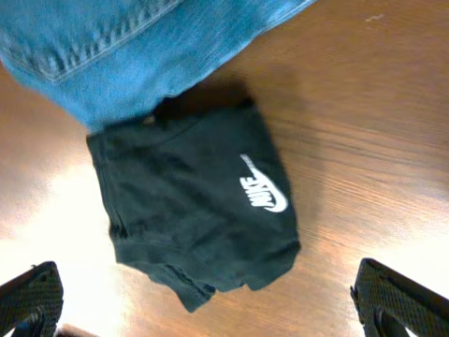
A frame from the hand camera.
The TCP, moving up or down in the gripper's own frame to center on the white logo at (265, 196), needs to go 0.043 meters down.
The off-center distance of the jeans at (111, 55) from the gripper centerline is 0.067 meters to the left.
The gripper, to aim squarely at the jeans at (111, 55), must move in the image up.
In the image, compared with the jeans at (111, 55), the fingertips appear lower.
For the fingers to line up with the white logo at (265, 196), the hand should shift 0.039 meters to the right.
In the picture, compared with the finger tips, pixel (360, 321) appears lower.
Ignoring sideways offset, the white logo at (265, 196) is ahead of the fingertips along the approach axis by 0.120 meters.
